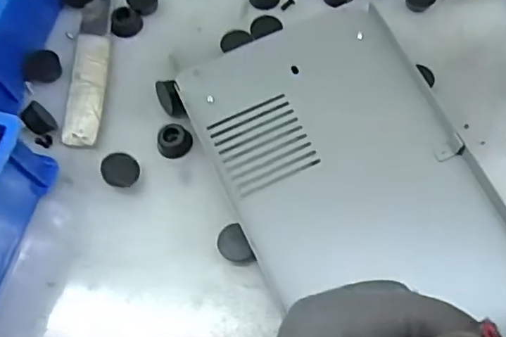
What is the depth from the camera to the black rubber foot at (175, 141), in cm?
36.8
